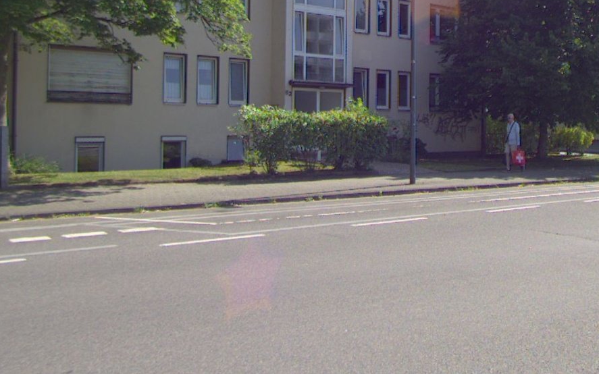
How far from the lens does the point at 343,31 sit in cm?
2373

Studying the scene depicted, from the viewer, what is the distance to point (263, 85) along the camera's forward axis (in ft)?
76.4

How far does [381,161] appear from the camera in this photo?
2056 centimetres

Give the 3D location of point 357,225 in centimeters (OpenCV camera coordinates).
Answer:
(83, 52, 951)

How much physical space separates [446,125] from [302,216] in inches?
749

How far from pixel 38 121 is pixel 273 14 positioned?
8.18m

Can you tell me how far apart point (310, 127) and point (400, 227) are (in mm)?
8135

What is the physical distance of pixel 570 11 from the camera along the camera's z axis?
22785 mm

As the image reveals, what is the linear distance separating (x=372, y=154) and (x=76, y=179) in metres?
7.69

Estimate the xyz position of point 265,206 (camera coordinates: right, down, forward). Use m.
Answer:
(-0.56, 0.31, 11.64)

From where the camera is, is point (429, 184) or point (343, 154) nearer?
point (429, 184)

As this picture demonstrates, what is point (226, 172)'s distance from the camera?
1626cm

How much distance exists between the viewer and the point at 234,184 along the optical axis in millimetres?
14551

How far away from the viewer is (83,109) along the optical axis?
2022 cm

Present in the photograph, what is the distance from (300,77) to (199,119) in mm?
3598

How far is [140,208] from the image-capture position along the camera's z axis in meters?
11.5

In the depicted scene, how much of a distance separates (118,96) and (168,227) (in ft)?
40.5

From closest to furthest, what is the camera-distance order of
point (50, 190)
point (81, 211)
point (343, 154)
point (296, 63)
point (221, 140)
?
point (81, 211)
point (50, 190)
point (343, 154)
point (221, 140)
point (296, 63)

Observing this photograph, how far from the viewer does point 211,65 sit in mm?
22393

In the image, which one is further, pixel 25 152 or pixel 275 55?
pixel 275 55

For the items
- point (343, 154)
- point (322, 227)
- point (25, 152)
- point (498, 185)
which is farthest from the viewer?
point (25, 152)

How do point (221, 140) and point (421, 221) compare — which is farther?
point (221, 140)

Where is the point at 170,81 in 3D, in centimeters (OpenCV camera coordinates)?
(-412, -330, 2178)
